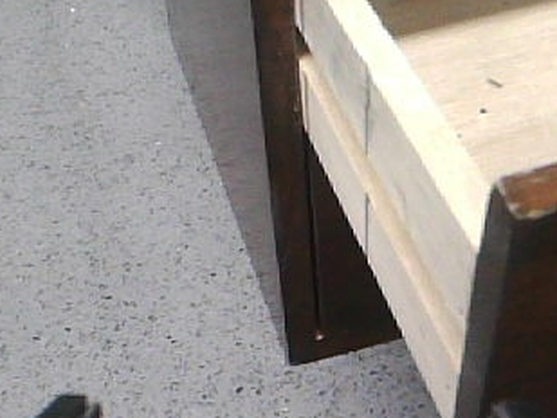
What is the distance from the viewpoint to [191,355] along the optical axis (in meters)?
0.360

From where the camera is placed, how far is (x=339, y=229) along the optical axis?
0.304m

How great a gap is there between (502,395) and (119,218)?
288mm

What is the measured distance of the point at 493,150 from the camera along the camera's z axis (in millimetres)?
255

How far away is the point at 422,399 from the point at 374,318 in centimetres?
3.5

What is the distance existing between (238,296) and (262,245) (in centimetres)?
4.8

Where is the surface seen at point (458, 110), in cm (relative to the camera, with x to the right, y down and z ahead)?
(5.5, -3.0, 26.8)

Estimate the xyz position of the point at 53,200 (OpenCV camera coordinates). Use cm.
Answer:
(-11.0, -0.4, 43.7)

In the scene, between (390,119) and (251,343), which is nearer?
(390,119)

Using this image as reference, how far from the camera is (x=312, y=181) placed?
28.7 centimetres

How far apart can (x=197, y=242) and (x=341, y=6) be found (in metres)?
0.218

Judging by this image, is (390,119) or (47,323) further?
(47,323)

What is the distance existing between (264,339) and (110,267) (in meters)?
0.083

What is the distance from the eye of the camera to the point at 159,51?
53.0 centimetres

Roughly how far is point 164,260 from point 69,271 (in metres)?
0.043

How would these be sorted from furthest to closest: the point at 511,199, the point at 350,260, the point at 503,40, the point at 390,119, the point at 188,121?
the point at 188,121
the point at 350,260
the point at 503,40
the point at 390,119
the point at 511,199

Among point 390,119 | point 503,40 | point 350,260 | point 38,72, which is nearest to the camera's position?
point 390,119

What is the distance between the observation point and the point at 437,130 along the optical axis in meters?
0.170

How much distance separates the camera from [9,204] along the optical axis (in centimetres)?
43.8

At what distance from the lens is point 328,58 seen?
220 millimetres

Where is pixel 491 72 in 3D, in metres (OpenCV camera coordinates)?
(0.067, -0.043, 0.281)

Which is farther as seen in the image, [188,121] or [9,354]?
[188,121]

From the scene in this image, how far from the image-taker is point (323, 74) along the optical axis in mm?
248
